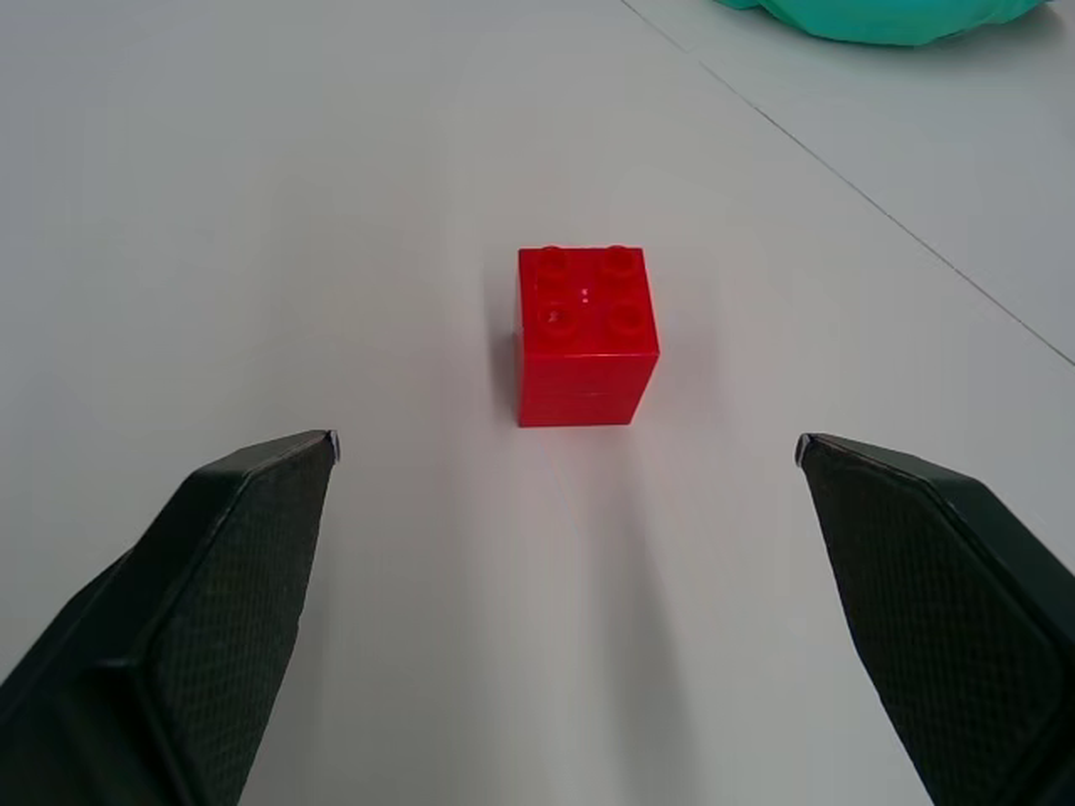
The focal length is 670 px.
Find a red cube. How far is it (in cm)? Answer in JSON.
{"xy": [585, 336], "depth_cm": 14.5}
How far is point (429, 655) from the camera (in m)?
0.143
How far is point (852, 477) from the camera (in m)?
0.084
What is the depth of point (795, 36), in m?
0.282
